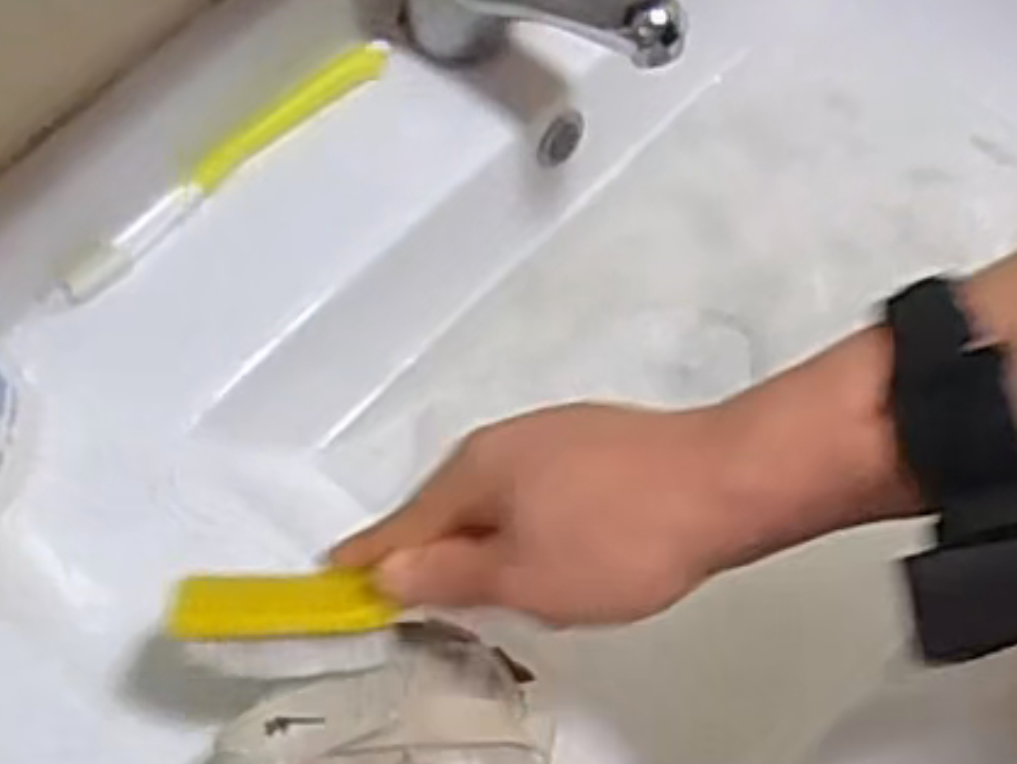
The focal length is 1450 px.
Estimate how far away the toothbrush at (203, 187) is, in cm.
65.9
